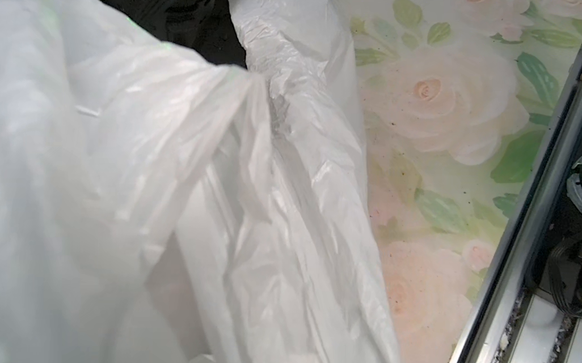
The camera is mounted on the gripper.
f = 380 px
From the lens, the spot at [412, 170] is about 34 cm away.
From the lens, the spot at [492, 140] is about 35 cm away.
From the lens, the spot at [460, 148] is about 34 cm away.
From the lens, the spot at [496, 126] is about 35 cm away.
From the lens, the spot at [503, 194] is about 32 cm away.
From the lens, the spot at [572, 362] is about 26 cm away.
